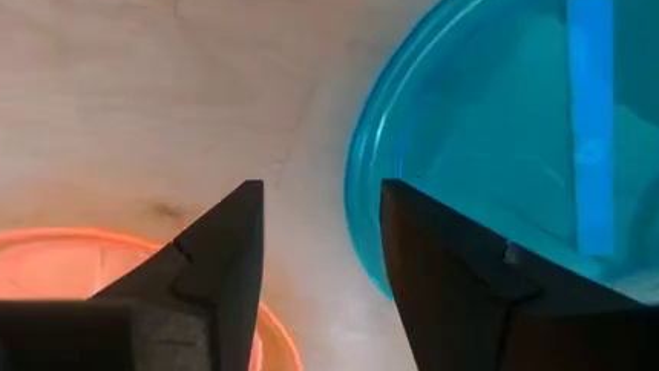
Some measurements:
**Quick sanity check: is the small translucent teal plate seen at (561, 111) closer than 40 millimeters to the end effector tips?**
no

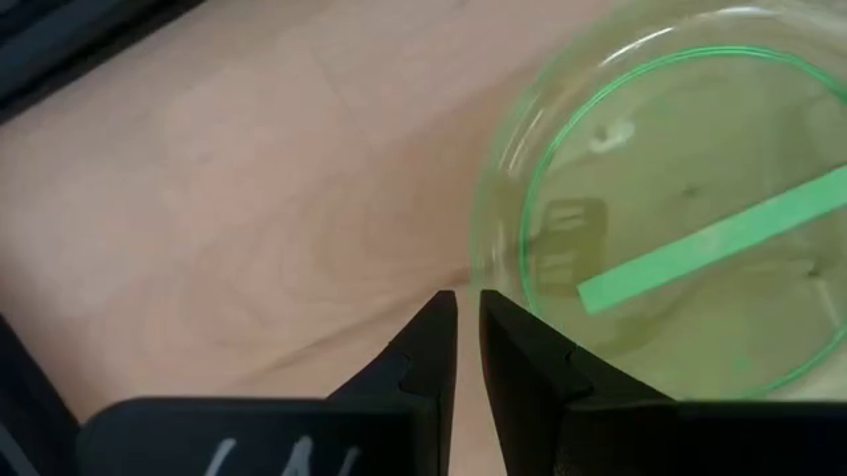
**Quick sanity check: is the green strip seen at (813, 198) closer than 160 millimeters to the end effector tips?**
yes

